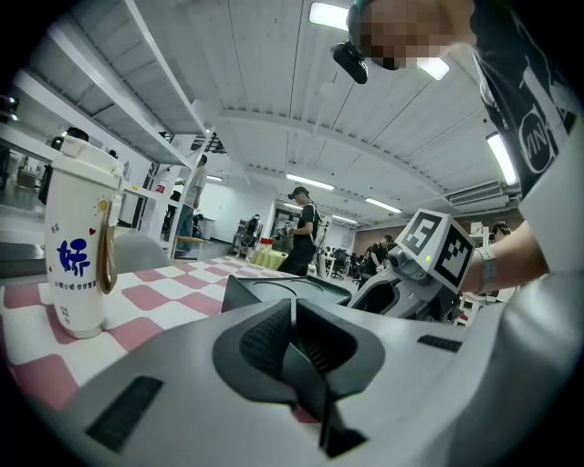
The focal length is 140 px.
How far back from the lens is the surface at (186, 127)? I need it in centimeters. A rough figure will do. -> 108
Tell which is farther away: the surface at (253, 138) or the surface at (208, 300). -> surface at (253, 138)
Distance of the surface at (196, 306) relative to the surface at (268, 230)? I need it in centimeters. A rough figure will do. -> 449
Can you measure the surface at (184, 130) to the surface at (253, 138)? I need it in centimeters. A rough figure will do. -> 177
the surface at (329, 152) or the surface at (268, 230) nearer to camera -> surface at (329, 152)
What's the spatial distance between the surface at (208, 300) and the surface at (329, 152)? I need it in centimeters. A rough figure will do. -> 313
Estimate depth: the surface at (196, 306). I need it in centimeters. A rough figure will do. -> 21
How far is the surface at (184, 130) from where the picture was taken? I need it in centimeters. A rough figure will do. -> 114
